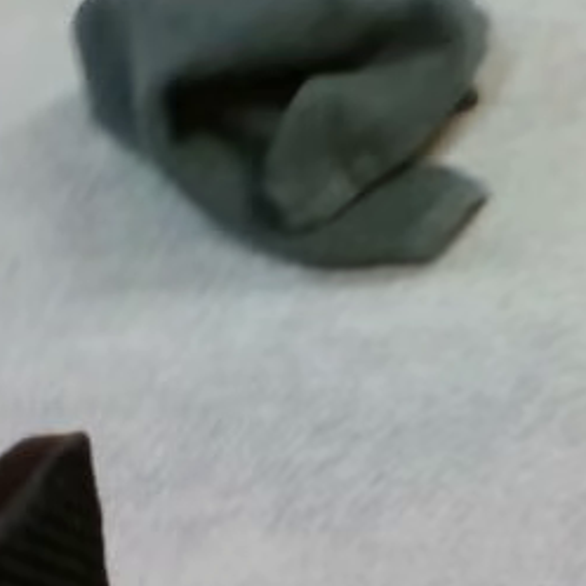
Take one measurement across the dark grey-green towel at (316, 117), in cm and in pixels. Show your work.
True size ~ 14.5 cm
Endpoints: (97, 117), (448, 117)
Apparent size = 448 - 97 = 351 px
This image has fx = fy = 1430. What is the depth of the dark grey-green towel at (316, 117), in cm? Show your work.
Depth = focal length * true size / apparent size = 1430 * 14.5 / 351 = 59.1 cm
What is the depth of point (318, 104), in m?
0.54
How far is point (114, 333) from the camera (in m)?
0.52
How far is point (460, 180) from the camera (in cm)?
55.2
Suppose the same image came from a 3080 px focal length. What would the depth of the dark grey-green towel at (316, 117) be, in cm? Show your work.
Depth = focal length * true size / apparent size = 3080 * 14.5 / 351 = 127.2 cm
